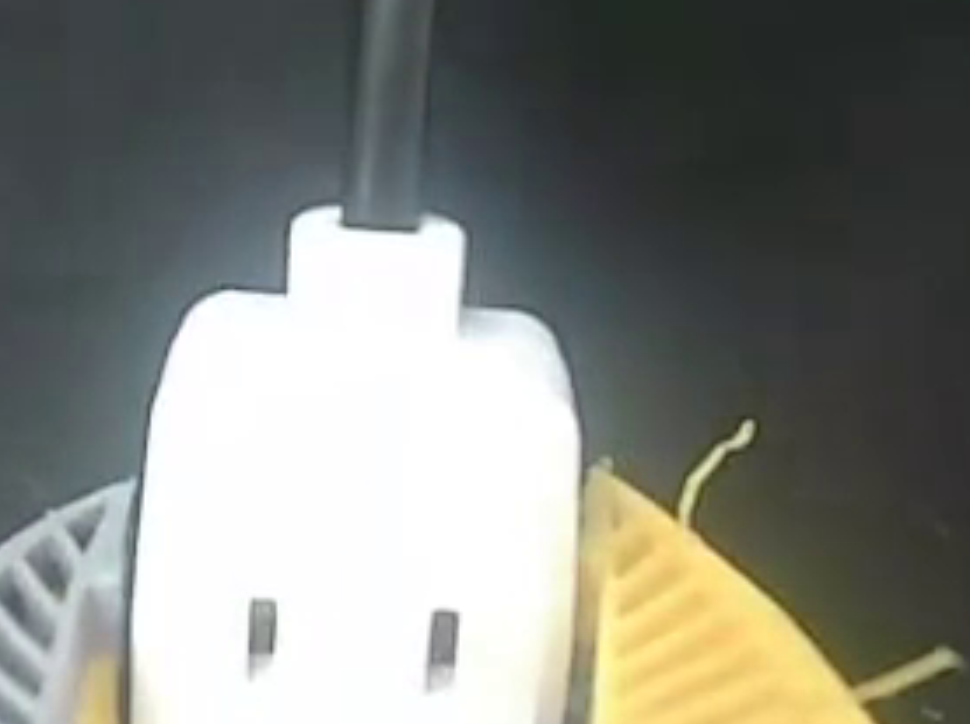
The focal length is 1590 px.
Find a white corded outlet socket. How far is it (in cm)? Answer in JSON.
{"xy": [351, 592], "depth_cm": 11.6}
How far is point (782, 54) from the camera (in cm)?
16.6
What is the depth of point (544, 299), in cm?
17.9
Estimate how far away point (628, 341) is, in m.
0.18
